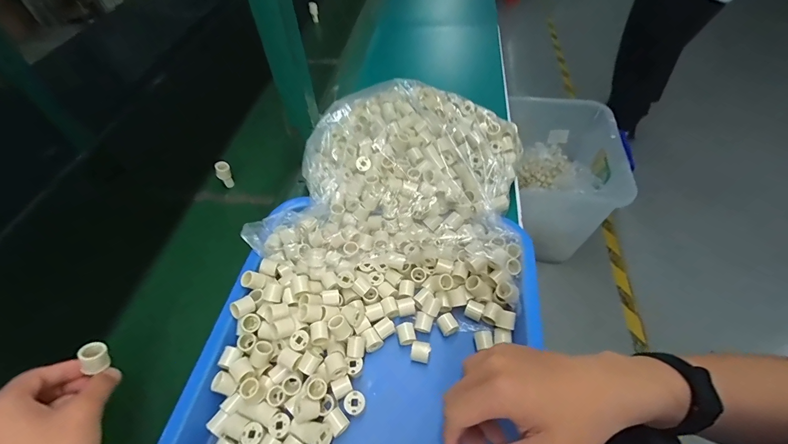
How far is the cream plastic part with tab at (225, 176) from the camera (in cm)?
54.6
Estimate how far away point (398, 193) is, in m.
0.427
